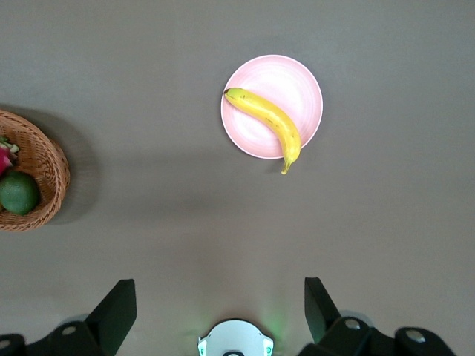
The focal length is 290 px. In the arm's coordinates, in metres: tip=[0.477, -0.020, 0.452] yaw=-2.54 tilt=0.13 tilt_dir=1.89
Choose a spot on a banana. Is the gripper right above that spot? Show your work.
Banana: at (248, 101)
Going straight down, the gripper lands at: (239, 155)
Error right in the picture ≈ 0.019 m
Error up in the picture ≈ 0.109 m
Picture right, in the arm's axes = (cos(yaw), sin(yaw)) = (cos(-2.54), sin(-2.54)) = (-0.824, -0.566)
Picture up, in the arm's axes = (-sin(yaw), cos(yaw)) = (0.566, -0.824)
Move = error right · picture right + error up · picture up = 0.019 · (-0.824, -0.566) + 0.109 · (0.566, -0.824) = (0.046, -0.101) m
New position = tip + move = (0.477, -0.020) + (0.046, -0.101) = (0.523, -0.121) m
Distance to move = √(0.046² + (-0.101)²) = 0.111 m
Lined up (within 0.02 m)? 0.111 ≥ 0.02, so no
